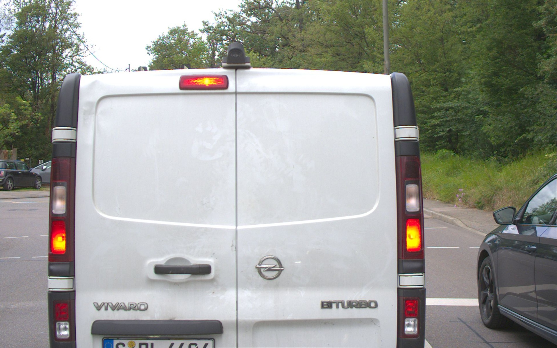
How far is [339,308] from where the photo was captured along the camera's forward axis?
15.3 ft

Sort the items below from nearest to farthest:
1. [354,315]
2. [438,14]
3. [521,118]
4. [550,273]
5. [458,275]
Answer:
1. [354,315]
2. [550,273]
3. [458,275]
4. [521,118]
5. [438,14]

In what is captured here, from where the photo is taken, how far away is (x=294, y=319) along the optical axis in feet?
15.2

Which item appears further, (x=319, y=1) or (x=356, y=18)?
(x=319, y=1)

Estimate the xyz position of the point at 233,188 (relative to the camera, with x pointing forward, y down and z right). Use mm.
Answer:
(4632, 84, -199)

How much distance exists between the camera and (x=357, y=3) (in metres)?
65.2

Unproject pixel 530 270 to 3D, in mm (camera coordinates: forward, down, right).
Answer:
(7549, 757, 1929)

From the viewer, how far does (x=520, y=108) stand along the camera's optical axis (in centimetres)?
3480

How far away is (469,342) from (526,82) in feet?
82.8

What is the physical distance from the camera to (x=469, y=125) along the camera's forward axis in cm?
3990

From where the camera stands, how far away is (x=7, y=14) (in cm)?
6714

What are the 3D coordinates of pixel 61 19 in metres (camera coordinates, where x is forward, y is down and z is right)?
(67.34, -10.14, -14.58)

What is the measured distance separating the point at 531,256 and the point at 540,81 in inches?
1024

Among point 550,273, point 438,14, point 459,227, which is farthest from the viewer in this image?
point 438,14

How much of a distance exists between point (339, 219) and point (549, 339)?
302cm

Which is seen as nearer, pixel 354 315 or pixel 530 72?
pixel 354 315

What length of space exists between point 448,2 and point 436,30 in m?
1.65

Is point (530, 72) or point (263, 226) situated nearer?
point (263, 226)

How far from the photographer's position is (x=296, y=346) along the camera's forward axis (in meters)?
4.62

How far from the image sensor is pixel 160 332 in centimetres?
457

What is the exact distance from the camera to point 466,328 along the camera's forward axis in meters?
8.77

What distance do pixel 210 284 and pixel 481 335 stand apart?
15.1 feet

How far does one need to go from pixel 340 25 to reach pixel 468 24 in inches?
1144
